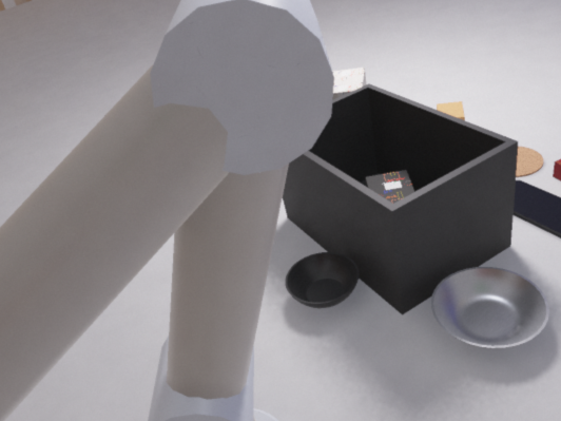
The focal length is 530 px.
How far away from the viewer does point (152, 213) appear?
0.896ft

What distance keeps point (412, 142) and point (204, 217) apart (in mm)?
578

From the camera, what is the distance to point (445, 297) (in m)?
0.681

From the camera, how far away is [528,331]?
61.6 cm

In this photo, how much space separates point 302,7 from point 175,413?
0.315 metres

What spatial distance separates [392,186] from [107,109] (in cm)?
99.8

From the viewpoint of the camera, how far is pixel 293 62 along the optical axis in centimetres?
25.9

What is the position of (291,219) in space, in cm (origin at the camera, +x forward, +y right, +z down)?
(90.8, 1.9, 1.6)

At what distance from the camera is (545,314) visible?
612 millimetres

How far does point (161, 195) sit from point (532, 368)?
0.504 metres

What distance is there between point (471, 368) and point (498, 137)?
0.946ft

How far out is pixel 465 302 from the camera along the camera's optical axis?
26.91 inches

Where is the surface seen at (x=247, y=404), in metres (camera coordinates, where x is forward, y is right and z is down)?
(0.452, -0.028, 0.166)

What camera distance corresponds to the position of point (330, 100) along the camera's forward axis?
27.0 cm

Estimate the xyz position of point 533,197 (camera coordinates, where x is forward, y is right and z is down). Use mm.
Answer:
(819, 389, -19)

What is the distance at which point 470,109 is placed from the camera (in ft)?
3.614

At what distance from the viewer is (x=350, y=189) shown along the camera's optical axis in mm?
664

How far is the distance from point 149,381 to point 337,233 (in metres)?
0.323
